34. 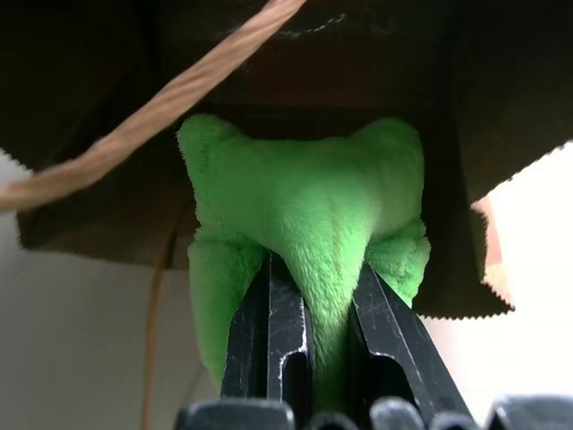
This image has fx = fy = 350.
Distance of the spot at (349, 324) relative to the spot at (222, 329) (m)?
0.036 m

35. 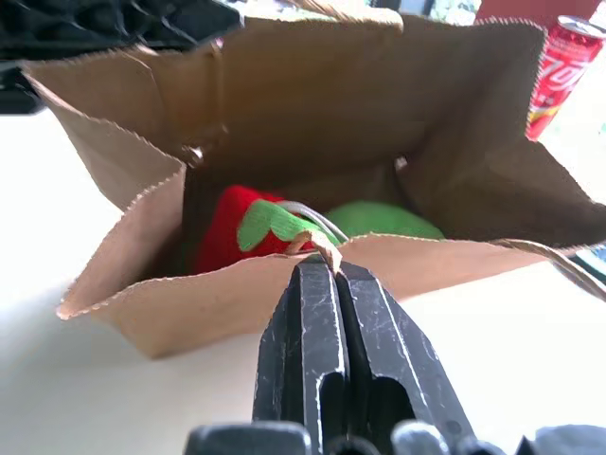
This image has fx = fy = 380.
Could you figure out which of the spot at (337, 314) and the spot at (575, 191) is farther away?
the spot at (575, 191)

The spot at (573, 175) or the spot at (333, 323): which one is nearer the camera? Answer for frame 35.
the spot at (333, 323)

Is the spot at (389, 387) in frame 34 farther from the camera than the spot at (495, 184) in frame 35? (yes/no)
no

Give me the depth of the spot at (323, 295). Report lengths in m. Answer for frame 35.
0.071 m

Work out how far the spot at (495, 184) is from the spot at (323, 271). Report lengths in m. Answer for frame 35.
0.182 m

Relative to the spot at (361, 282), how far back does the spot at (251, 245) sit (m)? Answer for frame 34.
0.021 m

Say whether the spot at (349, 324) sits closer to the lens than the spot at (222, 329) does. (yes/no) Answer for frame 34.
yes

